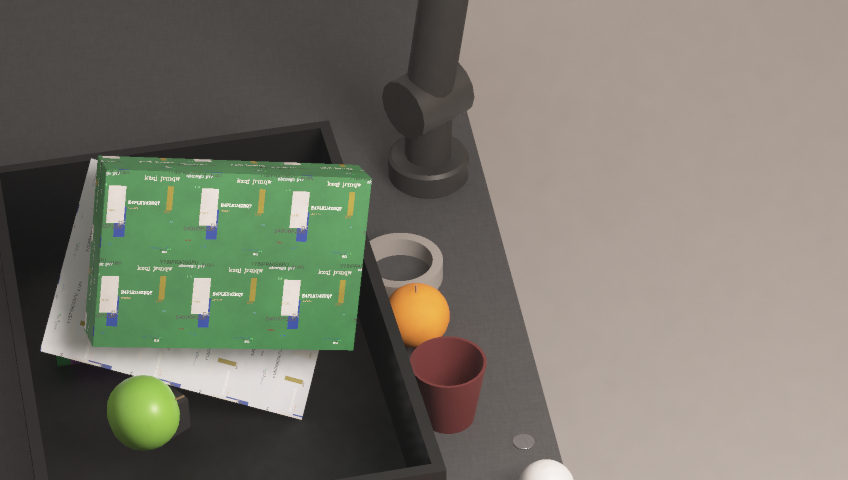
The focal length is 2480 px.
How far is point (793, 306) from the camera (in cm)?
390.5
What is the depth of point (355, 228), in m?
2.609
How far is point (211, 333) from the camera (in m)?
2.598
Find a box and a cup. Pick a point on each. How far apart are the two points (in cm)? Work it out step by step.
Box: pixel (226, 254), depth ≈ 257.8 cm
Cup: pixel (449, 381), depth ≈ 271.2 cm
Difference across the image ≈ 27.1 cm
Depth difference = 271.2 − 257.8 = 13.4 cm
Straight-line distance = √(difference across the image² + depth difference²) = √(27.1² + 13.4²) = 30.2 cm
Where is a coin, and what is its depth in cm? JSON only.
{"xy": [523, 441], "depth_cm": 267.0}
